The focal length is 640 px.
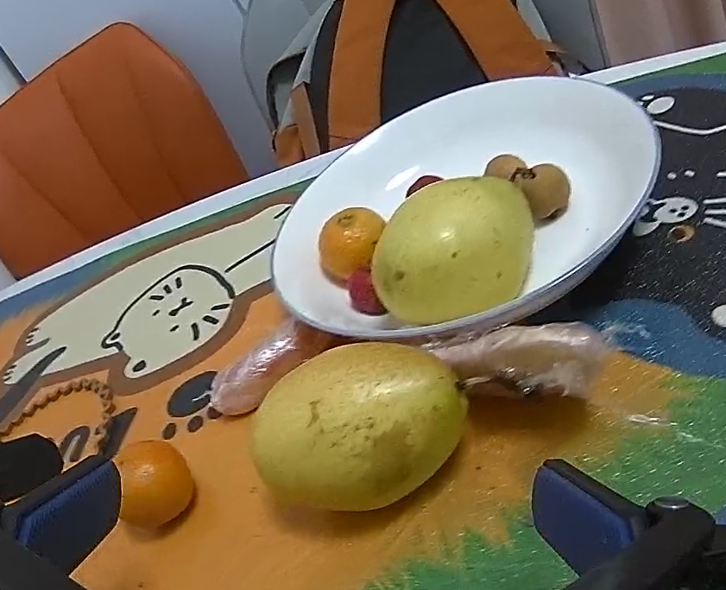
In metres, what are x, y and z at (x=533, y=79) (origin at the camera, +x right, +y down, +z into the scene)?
(0.102, -0.127, 0.358)

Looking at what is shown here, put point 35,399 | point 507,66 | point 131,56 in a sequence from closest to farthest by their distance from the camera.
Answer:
point 35,399 → point 507,66 → point 131,56

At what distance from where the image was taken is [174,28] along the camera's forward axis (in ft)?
3.40

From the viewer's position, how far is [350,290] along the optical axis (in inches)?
12.58

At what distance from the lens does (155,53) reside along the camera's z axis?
0.98m

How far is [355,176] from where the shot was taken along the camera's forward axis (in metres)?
0.39

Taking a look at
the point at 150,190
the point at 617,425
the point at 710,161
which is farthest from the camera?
the point at 150,190

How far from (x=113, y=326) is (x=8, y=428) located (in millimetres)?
115

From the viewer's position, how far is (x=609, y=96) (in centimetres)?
31.2

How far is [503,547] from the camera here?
208 millimetres

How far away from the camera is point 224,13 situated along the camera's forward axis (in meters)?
1.02

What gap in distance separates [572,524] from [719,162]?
0.26 m

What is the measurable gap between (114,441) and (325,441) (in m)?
0.20

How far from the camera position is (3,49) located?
1.08 meters

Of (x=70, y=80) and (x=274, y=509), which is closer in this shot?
(x=274, y=509)

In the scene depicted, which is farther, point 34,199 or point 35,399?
point 34,199

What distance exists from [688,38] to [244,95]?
1067mm

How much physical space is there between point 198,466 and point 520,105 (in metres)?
0.27

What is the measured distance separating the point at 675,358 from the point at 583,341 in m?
0.06

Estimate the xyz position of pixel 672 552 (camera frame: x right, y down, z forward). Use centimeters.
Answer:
(4.2, 3.4, 7.5)

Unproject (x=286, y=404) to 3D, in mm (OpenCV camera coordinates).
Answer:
(-27, 38, 223)

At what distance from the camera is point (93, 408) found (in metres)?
0.39

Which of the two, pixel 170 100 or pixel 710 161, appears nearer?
pixel 710 161
